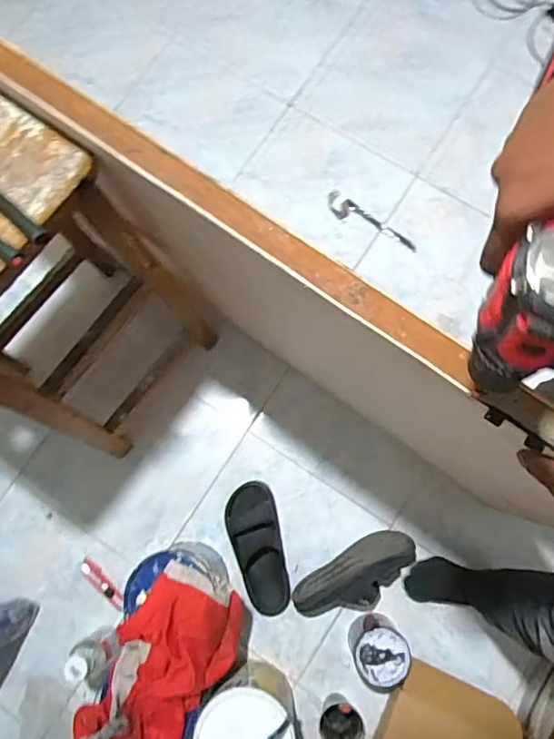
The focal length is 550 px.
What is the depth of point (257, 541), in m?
1.19
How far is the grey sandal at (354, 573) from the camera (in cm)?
118.5
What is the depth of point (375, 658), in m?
1.09
